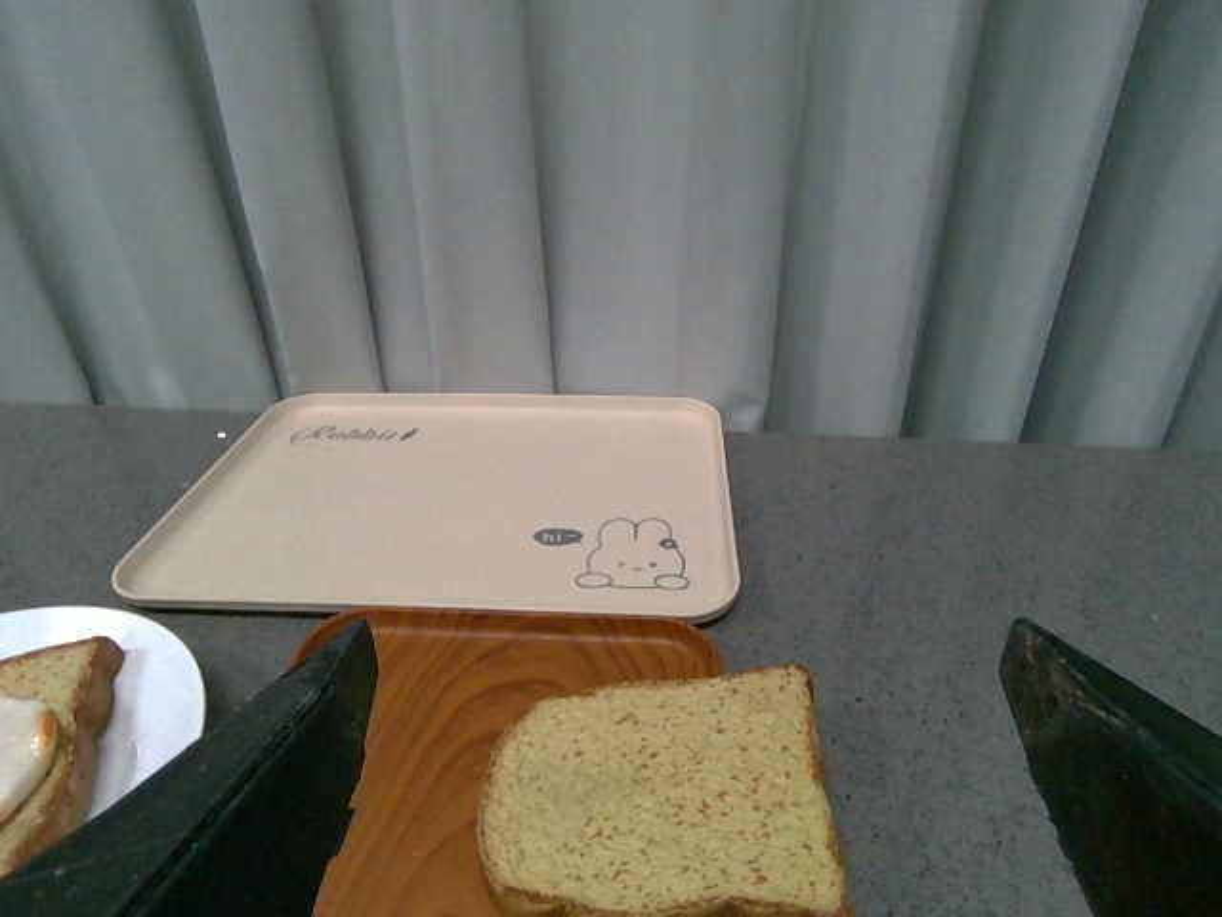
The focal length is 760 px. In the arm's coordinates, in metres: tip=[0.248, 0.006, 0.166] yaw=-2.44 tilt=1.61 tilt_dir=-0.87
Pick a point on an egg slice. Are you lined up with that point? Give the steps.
Egg slice: at (27, 721)
Where the gripper would land if lowered vertically: below the image
Gap right in the image ≈ -0.265 m
Gap up in the image ≈ 0.154 m
Image right, in the arm's axes = (cos(yaw), sin(yaw)) = (cos(-2.44), sin(-2.44)) = (-0.764, -0.645)
Image up, in the arm's axes = (-sin(yaw), cos(yaw)) = (0.645, -0.764)
Move = gap right * image right + gap up * image up = -0.265 * (-0.764, -0.645) + 0.154 * (0.645, -0.764) = (0.302, 0.053) m
Target = tip + move = (0.248, 0.006) + (0.302, 0.053) = (0.550, 0.059) m
Distance to move = sqrt(0.302^2 + 0.053^2) = 0.307 m
Lined up (within 0.02 m)? 0.307 >= 0.02, so no
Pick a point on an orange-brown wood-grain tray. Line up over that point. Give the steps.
Orange-brown wood-grain tray: at (461, 673)
Where the gripper would land if lowered vertically: below the image
Gap right in the image ≈ -0.095 m
Gap up in the image ≈ 0.222 m
Image right, in the arm's axes = (cos(yaw), sin(yaw)) = (cos(-2.44), sin(-2.44)) = (-0.764, -0.645)
Image up, in the arm's axes = (-sin(yaw), cos(yaw)) = (0.645, -0.764)
Move = gap right * image right + gap up * image up = -0.095 * (-0.764, -0.645) + 0.222 * (0.645, -0.764) = (0.216, -0.108) m
Target = tip + move = (0.248, 0.006) + (0.216, -0.108) = (0.464, -0.102) m
Distance to move = sqrt(0.216^2 + (-0.108)^2) = 0.241 m
Lined up to begin with (within 0.02 m)? 0.241 >= 0.02, so no
